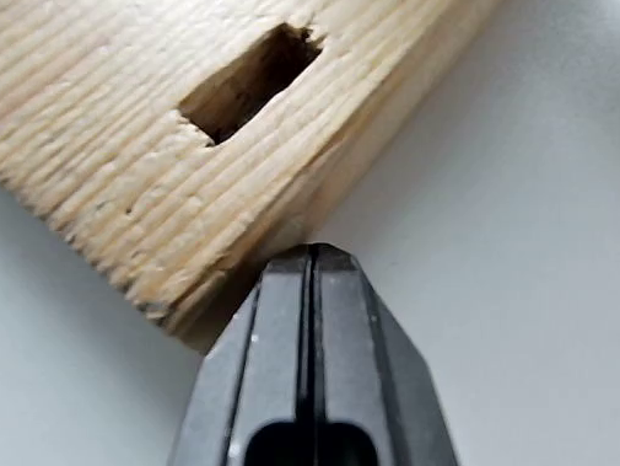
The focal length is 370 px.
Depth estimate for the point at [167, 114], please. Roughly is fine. 3 inches.
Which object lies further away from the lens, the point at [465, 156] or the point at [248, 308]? The point at [465, 156].
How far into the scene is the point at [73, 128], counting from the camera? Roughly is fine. 3 inches.
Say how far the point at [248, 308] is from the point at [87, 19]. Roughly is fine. 3 inches.
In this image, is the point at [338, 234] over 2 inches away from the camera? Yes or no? Yes.
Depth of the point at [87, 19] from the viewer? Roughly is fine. 4 inches.
